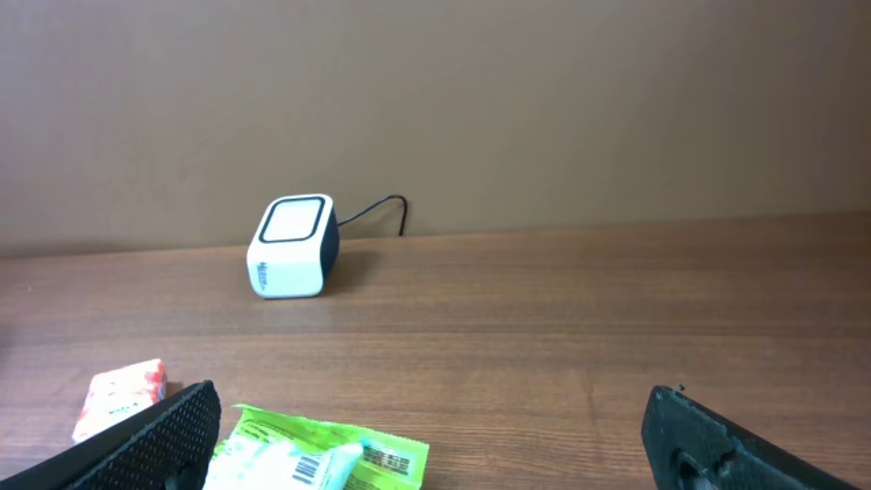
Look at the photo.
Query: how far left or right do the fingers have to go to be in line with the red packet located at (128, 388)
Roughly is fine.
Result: Best guess: 0.25 metres to the left.
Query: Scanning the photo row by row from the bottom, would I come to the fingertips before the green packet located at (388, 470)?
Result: No.
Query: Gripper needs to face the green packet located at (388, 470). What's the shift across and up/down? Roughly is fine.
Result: Translate 0.03 metres to the left and 0.16 metres down.
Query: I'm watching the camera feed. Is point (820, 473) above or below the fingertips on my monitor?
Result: In the picture, point (820, 473) is below the fingertips.
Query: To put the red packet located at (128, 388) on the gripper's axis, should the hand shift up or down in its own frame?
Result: In the end effector's frame, the vertical direction toward the red packet located at (128, 388) is down.
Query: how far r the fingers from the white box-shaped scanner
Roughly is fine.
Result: It's 0.44 metres.
